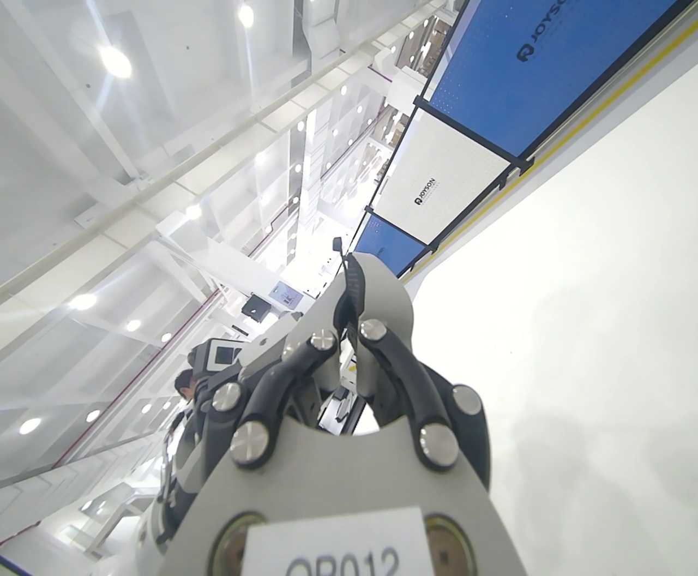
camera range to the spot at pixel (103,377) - 419.7 cm
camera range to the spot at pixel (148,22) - 269.3 cm
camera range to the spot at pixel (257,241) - 599.7 cm
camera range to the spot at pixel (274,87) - 453.0 cm
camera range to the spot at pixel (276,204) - 585.1 cm
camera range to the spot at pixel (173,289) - 477.8 cm
